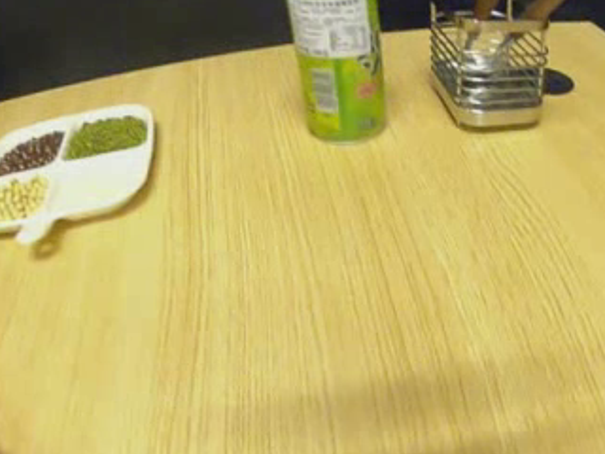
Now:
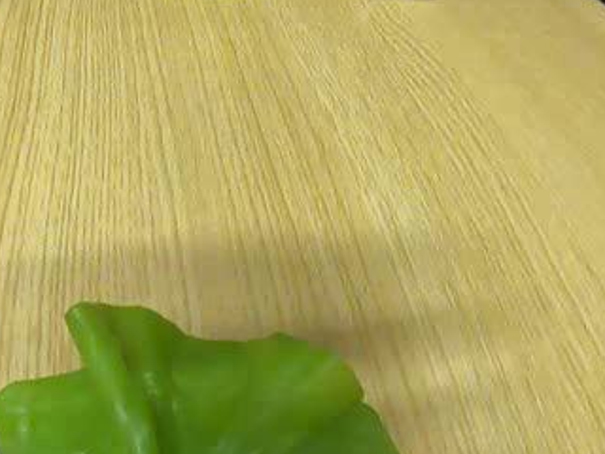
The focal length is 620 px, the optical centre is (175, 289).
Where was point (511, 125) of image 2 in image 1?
[596, 263]
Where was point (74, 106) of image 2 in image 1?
[241, 271]
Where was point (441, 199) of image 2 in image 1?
[531, 343]
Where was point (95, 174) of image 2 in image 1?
[262, 336]
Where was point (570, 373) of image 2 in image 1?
out of view
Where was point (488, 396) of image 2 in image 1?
out of view
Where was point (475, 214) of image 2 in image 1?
[558, 354]
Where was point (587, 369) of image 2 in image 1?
out of view
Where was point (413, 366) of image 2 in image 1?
out of view
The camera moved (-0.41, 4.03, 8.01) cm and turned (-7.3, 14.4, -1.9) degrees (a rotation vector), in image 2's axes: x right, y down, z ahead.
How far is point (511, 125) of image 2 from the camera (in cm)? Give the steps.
Same point in image 1: (596, 263)
Lens distortion: too large to triangulate
Estimated depth ≈ 26.5 cm
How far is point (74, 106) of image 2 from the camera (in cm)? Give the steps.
Same point in image 1: (241, 271)
Lens distortion: too large to triangulate
Estimated depth ≈ 28.2 cm
